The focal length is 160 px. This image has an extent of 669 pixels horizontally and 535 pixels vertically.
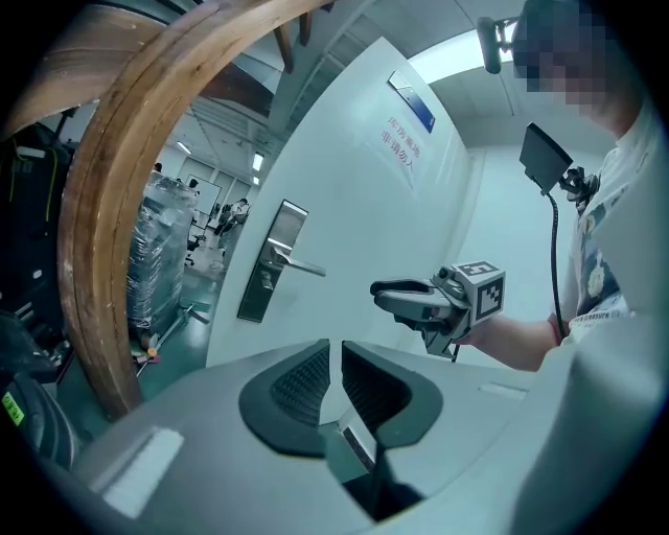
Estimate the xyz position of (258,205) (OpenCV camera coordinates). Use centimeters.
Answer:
(-17.2, -13.7, 32.8)

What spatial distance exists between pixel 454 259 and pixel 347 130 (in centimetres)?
76.8

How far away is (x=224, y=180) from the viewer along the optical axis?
306.2cm

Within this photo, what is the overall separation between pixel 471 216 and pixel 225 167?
4.515 meters

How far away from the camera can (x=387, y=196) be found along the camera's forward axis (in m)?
0.479

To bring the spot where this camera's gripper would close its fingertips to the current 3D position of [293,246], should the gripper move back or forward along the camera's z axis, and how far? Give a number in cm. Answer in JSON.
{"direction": "forward", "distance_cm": 27.4}

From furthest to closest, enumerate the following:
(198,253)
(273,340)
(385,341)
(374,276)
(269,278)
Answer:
(198,253) → (385,341) → (374,276) → (273,340) → (269,278)

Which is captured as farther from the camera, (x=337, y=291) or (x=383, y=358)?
(x=337, y=291)

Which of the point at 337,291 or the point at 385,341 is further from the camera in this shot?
the point at 385,341

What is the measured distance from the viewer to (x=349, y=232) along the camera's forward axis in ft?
1.489

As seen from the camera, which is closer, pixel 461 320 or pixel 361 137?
pixel 461 320

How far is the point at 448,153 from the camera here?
573 mm

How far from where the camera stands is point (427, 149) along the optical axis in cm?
50.4

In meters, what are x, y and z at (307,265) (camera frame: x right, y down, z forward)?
(-0.061, 0.002, 0.364)

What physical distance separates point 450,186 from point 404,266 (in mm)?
492

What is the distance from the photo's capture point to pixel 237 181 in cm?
318.9

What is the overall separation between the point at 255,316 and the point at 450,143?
3.612 feet

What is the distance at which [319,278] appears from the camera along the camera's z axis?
45.1 cm

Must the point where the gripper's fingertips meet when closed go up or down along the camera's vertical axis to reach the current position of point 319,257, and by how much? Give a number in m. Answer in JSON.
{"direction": "up", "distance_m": 0.075}

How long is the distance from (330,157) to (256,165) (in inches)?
136.71

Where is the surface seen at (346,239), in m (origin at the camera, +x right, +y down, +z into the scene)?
(0.036, -0.075, 0.456)

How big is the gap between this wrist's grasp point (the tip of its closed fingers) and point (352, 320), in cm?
47.9

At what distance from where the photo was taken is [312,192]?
1.229 ft

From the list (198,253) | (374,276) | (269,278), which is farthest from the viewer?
(198,253)

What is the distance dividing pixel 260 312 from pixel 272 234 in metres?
0.214

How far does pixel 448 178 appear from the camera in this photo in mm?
612

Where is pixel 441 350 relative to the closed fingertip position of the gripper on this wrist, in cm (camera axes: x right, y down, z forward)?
(16.8, 8.7, 10.1)
